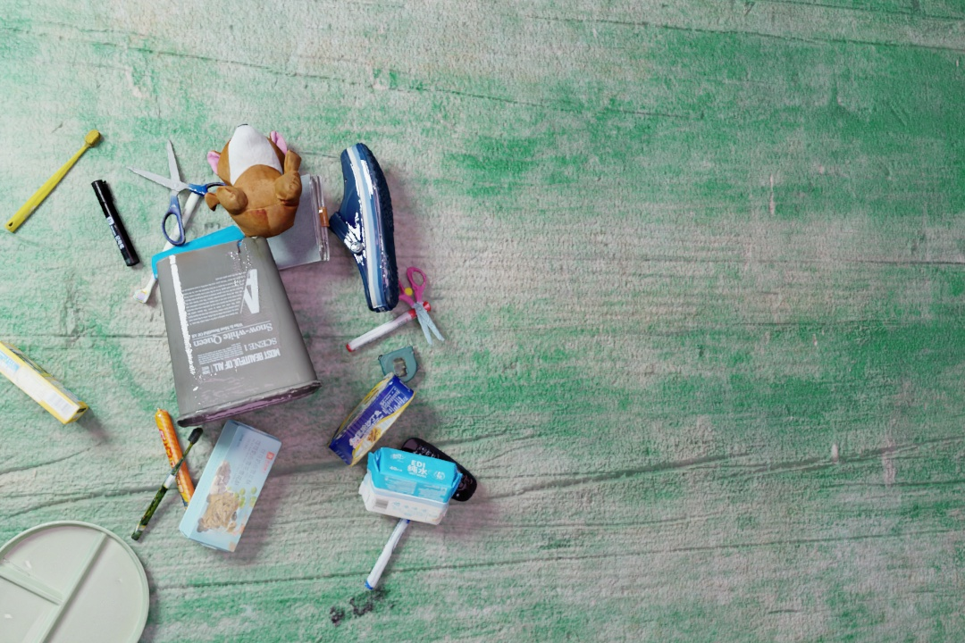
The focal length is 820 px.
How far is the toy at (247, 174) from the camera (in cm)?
114.6
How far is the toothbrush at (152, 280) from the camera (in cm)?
119.7
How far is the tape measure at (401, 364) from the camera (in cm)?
125.6
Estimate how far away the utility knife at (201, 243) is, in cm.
120.1
